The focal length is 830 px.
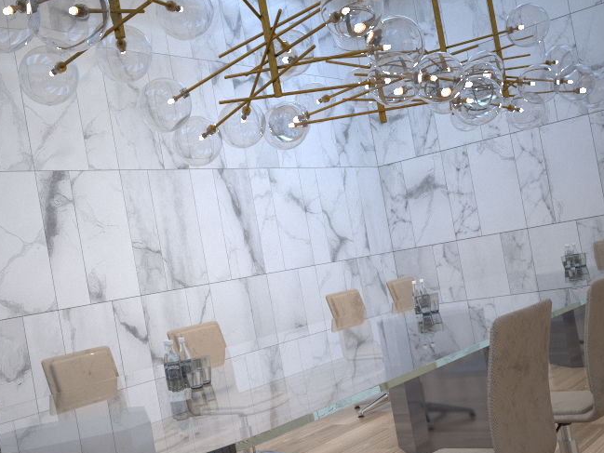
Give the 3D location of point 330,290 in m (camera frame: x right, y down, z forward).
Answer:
(0.37, 0.83, 10.59)

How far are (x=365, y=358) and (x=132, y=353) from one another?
4.76 meters

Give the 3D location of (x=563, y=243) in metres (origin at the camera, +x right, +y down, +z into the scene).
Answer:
(3.29, 0.22, 10.62)

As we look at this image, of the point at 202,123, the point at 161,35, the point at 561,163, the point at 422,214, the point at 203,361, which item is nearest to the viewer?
the point at 203,361

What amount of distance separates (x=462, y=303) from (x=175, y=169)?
4.12 m

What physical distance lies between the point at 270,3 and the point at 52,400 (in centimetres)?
775

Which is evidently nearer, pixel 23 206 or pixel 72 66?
pixel 72 66

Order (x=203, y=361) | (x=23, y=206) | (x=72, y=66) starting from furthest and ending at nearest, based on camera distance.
(x=23, y=206) > (x=72, y=66) > (x=203, y=361)

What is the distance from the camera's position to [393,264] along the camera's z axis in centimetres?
1198

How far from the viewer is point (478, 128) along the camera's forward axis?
11.2m

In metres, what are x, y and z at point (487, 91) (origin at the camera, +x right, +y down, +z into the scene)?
(1.02, -0.74, 4.65)

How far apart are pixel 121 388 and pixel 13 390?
3254mm

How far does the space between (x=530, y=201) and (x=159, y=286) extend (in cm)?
518

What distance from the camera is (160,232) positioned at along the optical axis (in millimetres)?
8329

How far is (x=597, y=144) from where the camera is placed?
10.3m

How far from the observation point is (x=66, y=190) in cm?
746

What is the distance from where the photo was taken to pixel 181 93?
13.9 ft

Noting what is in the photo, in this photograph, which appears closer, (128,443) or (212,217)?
(128,443)

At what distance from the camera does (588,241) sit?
34.3ft

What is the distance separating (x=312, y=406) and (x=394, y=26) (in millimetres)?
2150

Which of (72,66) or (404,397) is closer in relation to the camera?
(72,66)

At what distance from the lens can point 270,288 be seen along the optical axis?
31.5ft

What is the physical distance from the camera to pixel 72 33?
276cm
